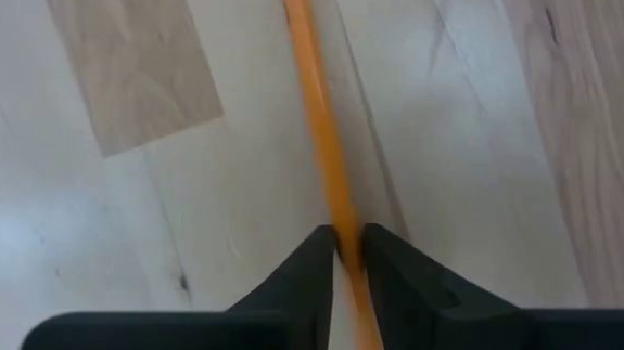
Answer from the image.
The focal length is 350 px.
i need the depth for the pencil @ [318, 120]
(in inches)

3.4

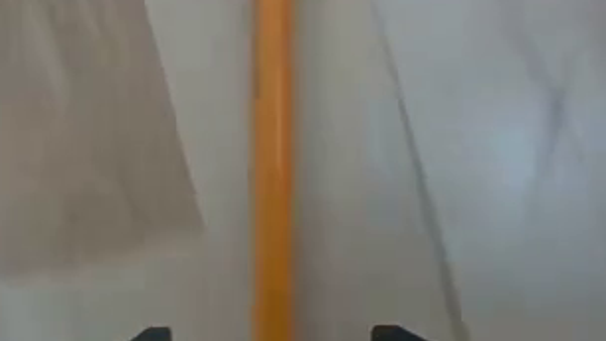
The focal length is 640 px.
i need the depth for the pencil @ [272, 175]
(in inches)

4.8

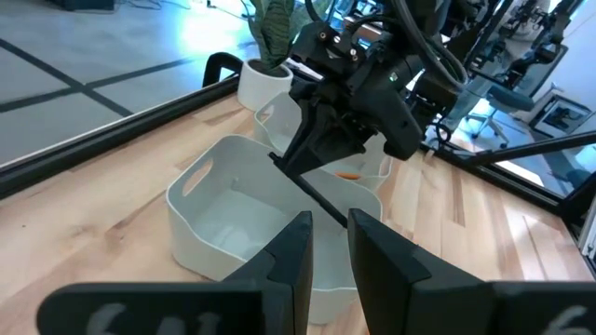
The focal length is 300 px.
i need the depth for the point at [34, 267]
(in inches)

9.8

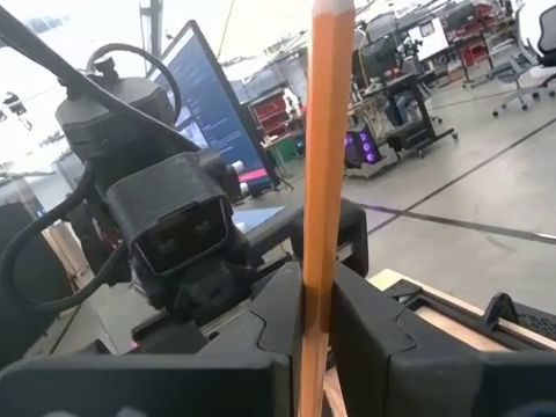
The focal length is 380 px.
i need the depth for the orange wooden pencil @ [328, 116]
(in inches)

2.8

